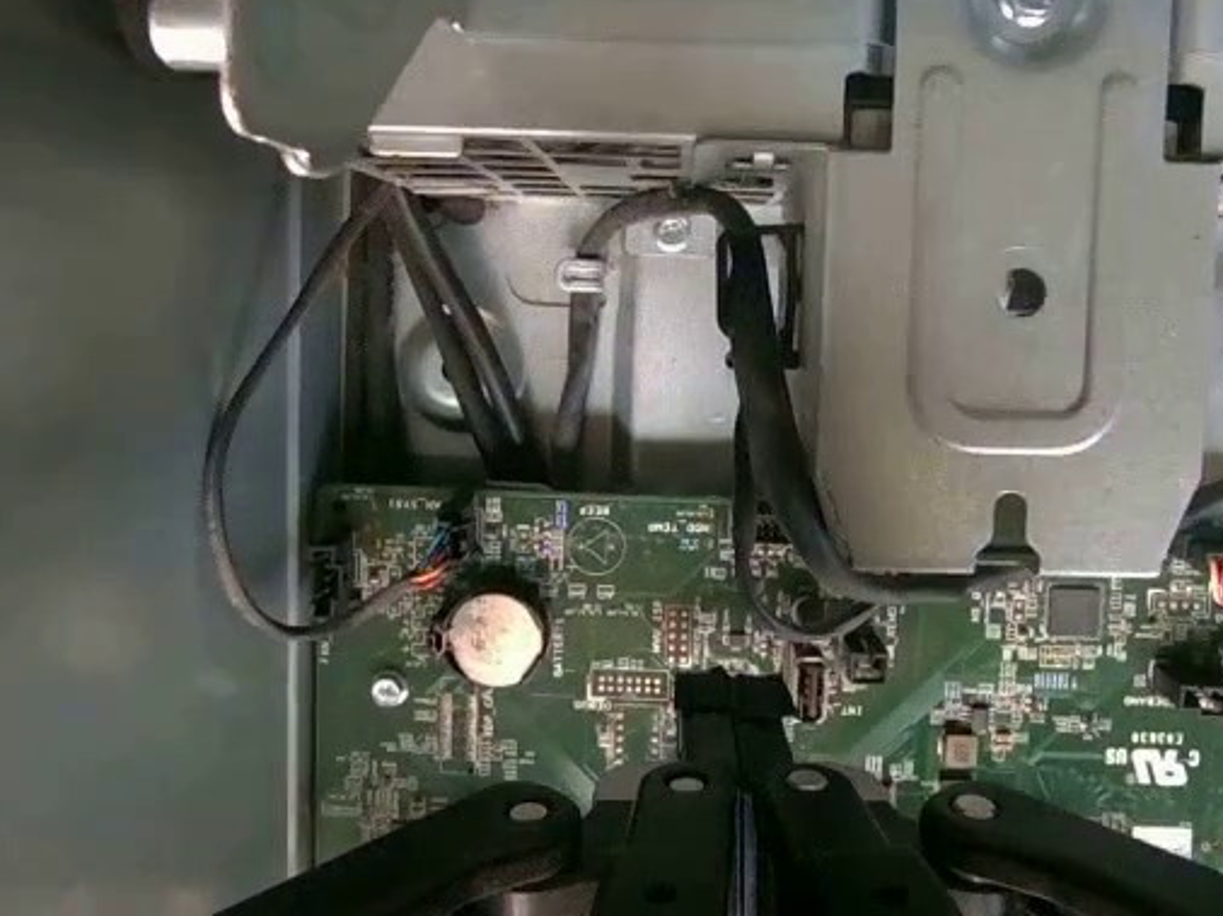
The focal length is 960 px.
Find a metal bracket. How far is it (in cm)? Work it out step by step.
Location: (1018, 262)
Opposite edges: (826, 222), (1209, 243)
Size in pixels = sqrt((1209 - 826)**2 + (243 - 222)**2) = 384 px
Actual size ~ 4.8 cm
Depth = focal length * actual size / size in pixels = 960 * 4.8 / 384 = 12.0 cm
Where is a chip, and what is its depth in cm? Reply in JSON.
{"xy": [1071, 603], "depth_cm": 20.6}
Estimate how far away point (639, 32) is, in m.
0.12
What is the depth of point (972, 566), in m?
0.12
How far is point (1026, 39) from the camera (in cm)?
11.8
